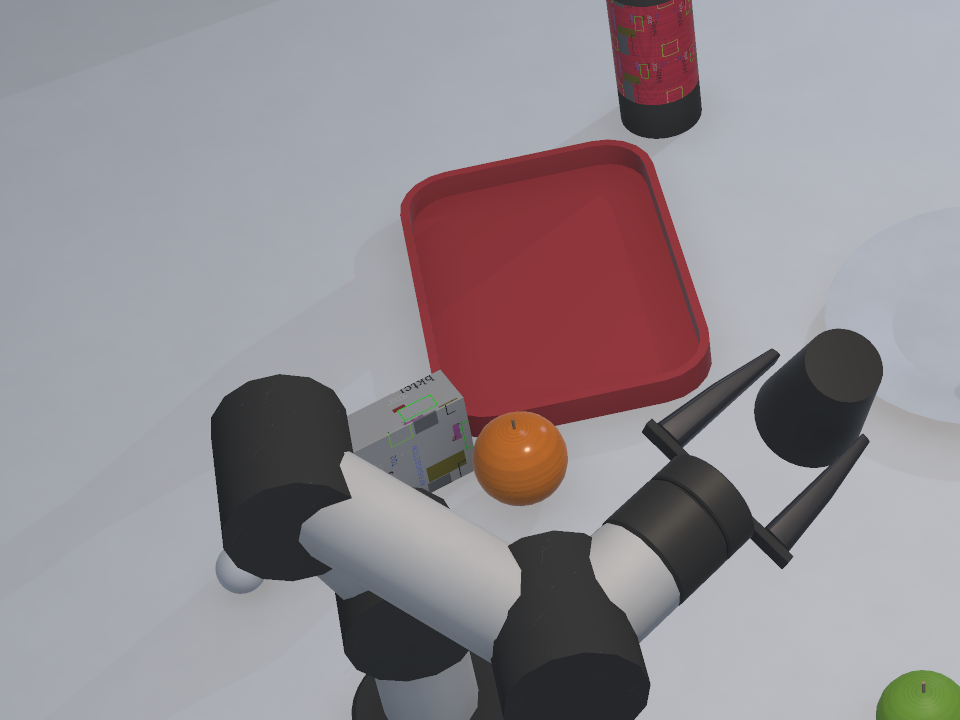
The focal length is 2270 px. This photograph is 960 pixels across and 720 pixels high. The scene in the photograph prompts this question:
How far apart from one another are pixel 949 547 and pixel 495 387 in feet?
1.329

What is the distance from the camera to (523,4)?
2275 millimetres

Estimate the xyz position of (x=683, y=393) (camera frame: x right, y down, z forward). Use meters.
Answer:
(0.167, 0.027, 1.856)

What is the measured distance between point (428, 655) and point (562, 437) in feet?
1.031

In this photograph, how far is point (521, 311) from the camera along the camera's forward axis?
1.954 m

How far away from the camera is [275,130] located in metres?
2.187

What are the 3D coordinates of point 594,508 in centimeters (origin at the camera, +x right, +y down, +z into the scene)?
(9.0, 11.7, 178.7)

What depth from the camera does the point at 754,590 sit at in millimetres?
1706

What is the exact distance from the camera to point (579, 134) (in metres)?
2.117

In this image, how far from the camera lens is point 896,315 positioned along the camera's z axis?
1.885m

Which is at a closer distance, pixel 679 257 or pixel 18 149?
pixel 679 257

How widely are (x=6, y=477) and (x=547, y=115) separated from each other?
2.020 feet

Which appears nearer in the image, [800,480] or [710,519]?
[710,519]

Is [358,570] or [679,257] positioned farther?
[679,257]

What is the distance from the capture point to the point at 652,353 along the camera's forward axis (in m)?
1.895

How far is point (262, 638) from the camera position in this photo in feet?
5.712

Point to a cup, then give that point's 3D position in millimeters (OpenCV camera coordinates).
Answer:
(819, 398), at (216, 24, 1442)

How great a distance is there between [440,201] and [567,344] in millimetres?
232
